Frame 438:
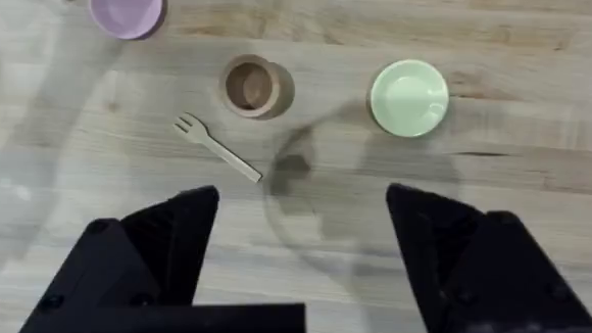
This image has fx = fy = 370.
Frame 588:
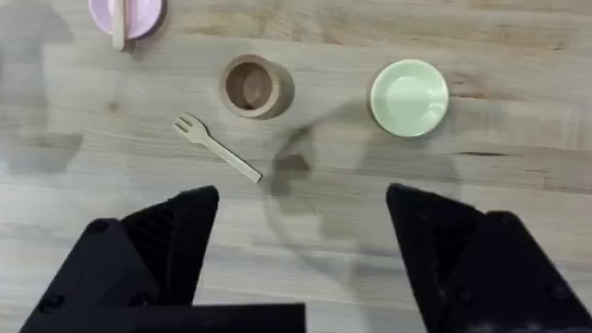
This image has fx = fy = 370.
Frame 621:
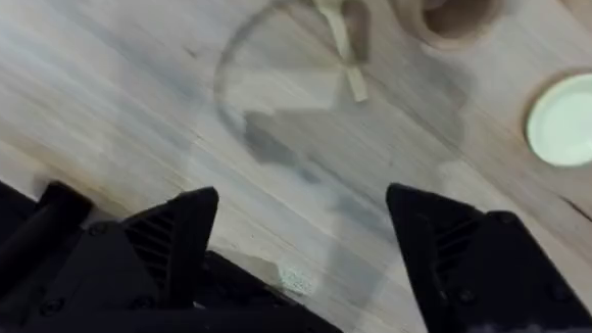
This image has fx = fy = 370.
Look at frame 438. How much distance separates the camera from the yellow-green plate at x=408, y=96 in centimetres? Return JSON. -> {"answer_cm": 39.2}
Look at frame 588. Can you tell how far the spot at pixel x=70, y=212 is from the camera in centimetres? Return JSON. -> {"answer_cm": 43.2}
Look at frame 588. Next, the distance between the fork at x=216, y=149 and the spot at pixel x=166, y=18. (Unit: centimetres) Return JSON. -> {"answer_cm": 15.2}
